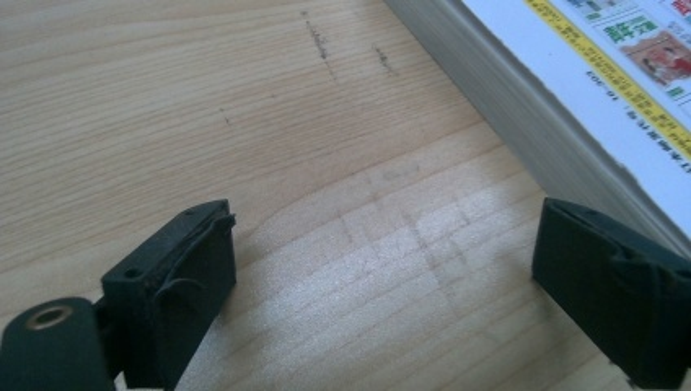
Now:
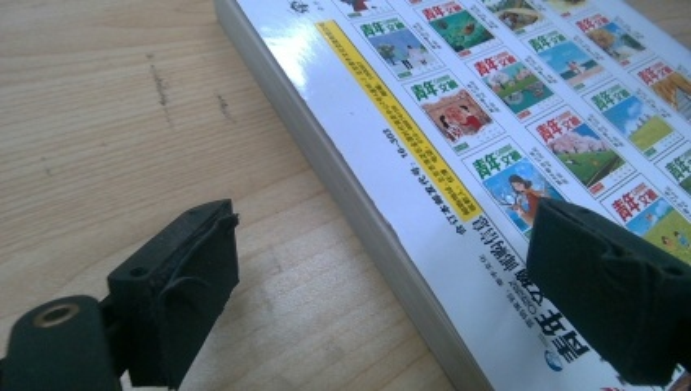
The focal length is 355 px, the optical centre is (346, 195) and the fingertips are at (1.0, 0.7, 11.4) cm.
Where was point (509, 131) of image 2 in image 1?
out of view
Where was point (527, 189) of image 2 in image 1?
out of view
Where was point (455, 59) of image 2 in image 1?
[647, 0]
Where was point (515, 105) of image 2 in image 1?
out of view
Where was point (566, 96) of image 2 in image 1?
out of view
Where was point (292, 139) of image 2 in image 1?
[459, 91]
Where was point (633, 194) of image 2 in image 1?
out of view
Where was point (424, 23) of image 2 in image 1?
out of view
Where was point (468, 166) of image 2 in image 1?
[688, 112]
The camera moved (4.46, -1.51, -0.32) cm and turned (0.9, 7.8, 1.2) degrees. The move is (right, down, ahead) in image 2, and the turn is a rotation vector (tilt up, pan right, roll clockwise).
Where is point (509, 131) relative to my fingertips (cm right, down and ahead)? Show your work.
Same point in image 1: out of view, so can't triangulate
Depth by eye ≈ 13.3 cm
Right of the camera = (x - centre x) × depth / focal length = (509 - 346) × 13.3 / 355 = 6.1 cm
Down from the camera = (y - centre y) × depth / focal length = (131 - 195) × 13.3 / 355 = -2.4 cm
Offset = (right, down, depth) - fingertips = (6.1, -2.4, 13.3) - (1.0, 0.7, 11.4) = (5.1, -3.1, 1.9) cm
If I closed now, would that point be between the fingertips? no
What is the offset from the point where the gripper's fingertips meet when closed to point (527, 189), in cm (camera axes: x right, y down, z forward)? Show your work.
Same point in image 1: out of view, so can't triangulate
Depth by eye ≈ 12.1 cm
Right of the camera = (x - centre x) × depth / focal length = (527 - 346) × 12.1 / 355 = 6.2 cm
Down from the camera = (y - centre y) × depth / focal length = (189 - 195) × 12.1 / 355 = -0.2 cm
Offset = (right, down, depth) - fingertips = (6.2, -0.2, 12.1) - (1.0, 0.7, 11.4) = (5.2, -0.9, 0.7) cm
If I closed now, would that point be between the fingertips? no
